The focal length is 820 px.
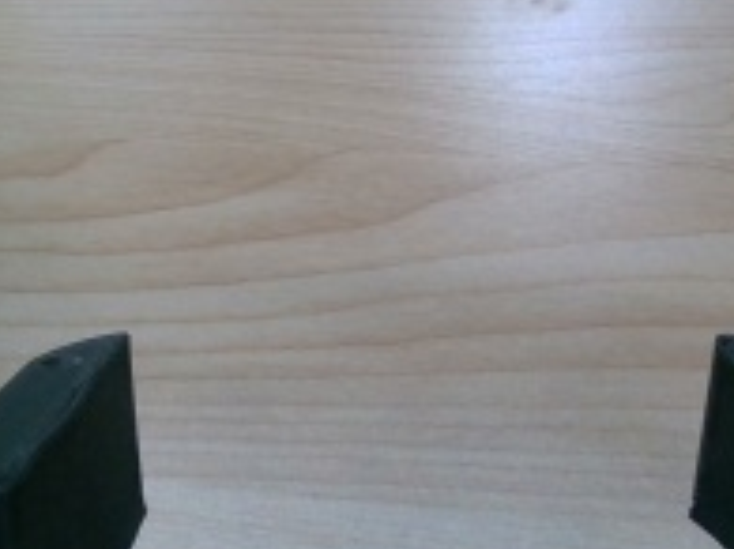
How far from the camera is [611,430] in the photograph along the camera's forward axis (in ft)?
0.48

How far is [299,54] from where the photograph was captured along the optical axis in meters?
0.22

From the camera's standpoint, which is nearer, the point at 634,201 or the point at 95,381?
the point at 95,381

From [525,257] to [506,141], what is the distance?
35mm

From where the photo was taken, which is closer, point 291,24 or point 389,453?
point 389,453

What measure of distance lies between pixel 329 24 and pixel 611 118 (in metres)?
0.08

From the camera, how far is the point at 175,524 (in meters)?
0.14

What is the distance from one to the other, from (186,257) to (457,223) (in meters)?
0.06

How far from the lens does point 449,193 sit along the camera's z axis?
18.4 cm

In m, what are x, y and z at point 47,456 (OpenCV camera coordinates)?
(-0.029, 0.016, 0.072)

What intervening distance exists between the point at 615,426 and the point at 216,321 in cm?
7.9

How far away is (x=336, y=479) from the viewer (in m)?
0.14

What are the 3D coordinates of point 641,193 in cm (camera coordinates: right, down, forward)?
(6.0, -1.7, 18.1)

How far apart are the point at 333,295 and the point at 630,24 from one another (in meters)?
0.11

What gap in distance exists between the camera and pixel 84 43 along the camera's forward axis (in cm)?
22.6

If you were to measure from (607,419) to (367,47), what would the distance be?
0.12m

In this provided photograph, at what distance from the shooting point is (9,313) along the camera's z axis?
16.9 cm

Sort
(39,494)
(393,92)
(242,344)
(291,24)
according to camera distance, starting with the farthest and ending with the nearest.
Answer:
(291,24)
(393,92)
(242,344)
(39,494)

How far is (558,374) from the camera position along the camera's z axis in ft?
0.50

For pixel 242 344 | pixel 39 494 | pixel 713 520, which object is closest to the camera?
pixel 39 494

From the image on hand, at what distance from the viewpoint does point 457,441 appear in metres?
0.14

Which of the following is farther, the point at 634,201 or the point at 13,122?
the point at 13,122

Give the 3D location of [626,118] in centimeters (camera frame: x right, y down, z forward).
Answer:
(6.1, -3.6, 19.6)
